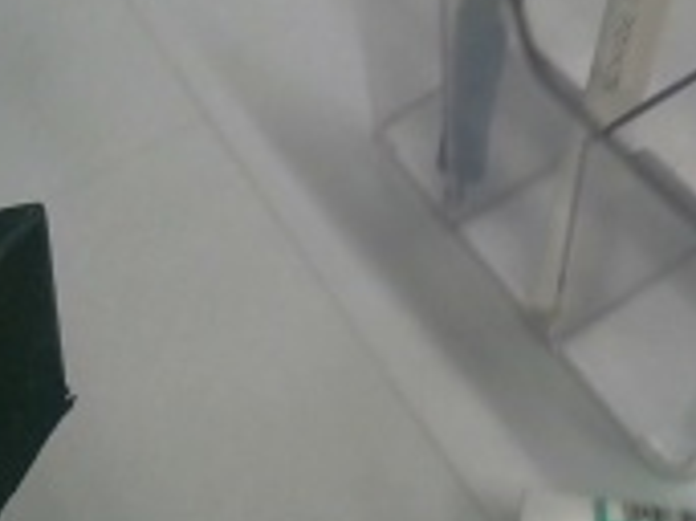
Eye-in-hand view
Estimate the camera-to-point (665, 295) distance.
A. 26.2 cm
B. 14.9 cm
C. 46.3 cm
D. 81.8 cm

B.

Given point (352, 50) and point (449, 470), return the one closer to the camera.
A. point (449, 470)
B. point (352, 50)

A.

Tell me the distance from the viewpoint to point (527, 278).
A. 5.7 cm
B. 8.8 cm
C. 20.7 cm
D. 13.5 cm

C.

